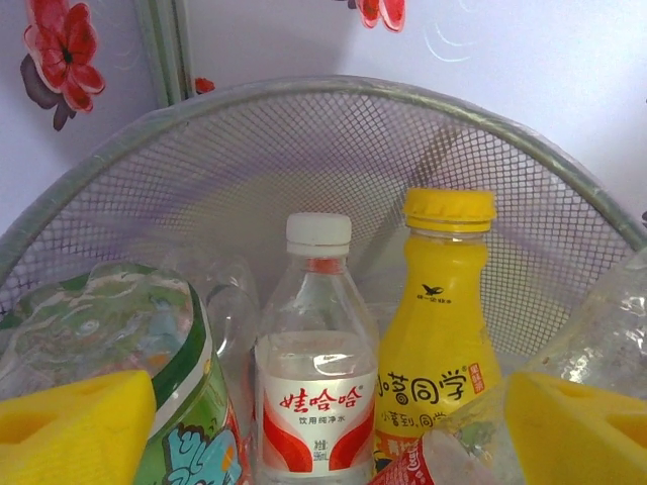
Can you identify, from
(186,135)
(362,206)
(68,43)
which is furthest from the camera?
(68,43)

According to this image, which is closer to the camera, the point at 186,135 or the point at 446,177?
the point at 186,135

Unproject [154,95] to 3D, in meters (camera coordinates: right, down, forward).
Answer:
(-0.203, -0.176, 0.472)

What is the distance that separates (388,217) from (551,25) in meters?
0.220

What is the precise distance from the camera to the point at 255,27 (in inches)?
15.77

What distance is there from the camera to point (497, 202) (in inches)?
8.53

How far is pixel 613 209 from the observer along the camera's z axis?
18.2 centimetres

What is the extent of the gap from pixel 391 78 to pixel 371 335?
0.973 ft

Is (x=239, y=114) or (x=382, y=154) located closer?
(x=239, y=114)

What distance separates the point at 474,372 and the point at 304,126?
14.1 cm

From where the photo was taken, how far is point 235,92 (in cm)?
15.8

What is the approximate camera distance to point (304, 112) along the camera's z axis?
180 mm

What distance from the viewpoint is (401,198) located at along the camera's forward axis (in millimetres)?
246

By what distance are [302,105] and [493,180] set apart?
109 millimetres

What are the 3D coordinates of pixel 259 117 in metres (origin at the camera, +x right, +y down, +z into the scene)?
(-0.028, -0.054, 0.172)

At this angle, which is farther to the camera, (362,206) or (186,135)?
(362,206)

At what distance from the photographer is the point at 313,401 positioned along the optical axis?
6.98 inches

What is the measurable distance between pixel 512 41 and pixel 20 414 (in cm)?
39.8

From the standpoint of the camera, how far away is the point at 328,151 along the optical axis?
0.673ft

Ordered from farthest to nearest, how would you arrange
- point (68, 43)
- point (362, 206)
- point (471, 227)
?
point (68, 43) > point (362, 206) > point (471, 227)

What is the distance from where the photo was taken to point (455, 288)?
187mm

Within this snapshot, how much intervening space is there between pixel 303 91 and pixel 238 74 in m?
0.330

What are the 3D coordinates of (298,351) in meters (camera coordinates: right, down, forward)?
(-0.011, 0.050, 0.182)
